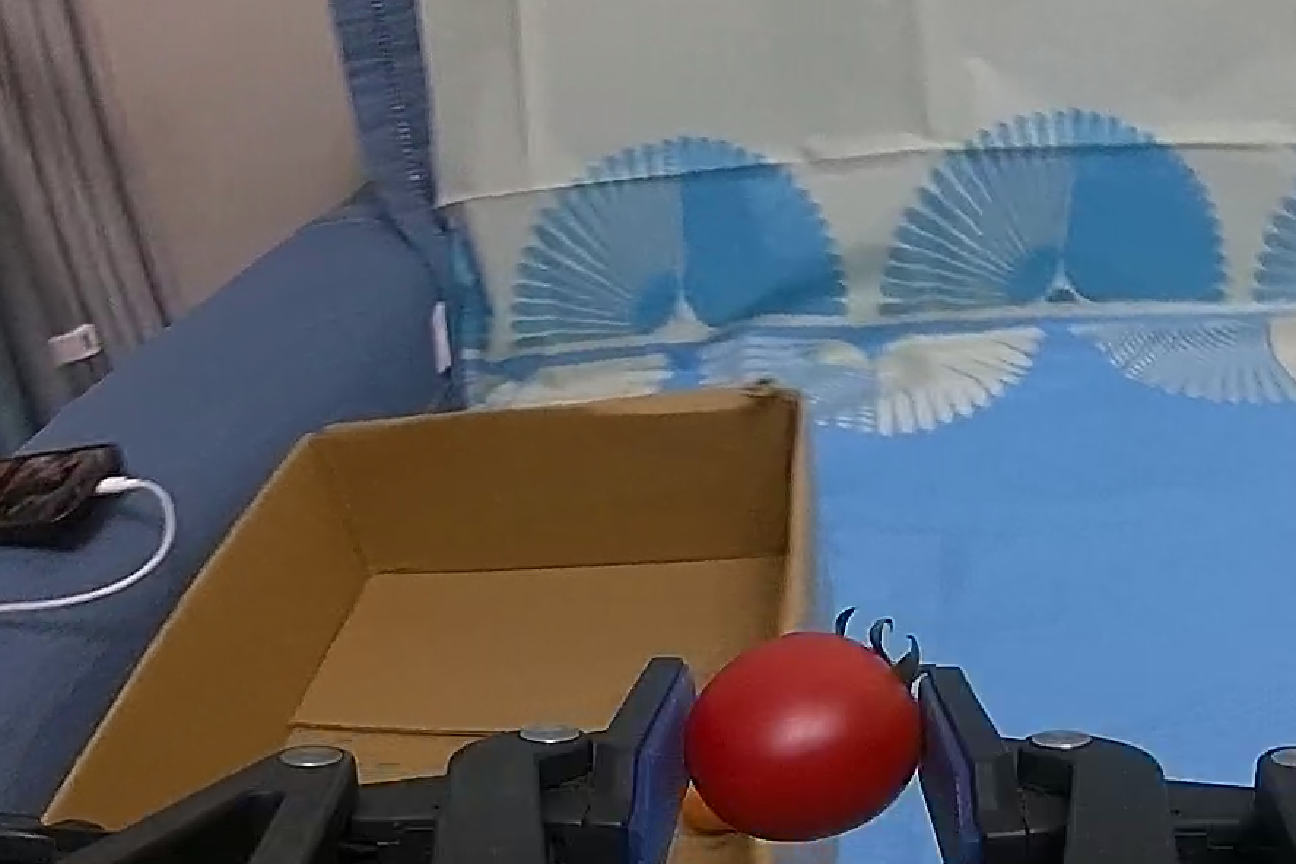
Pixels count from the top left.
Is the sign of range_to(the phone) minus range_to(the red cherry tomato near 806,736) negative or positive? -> positive
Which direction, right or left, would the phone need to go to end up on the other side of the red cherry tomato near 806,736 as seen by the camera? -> right
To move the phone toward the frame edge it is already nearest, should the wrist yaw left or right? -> right
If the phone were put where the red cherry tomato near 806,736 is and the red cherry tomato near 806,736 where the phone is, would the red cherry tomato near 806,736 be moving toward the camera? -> no
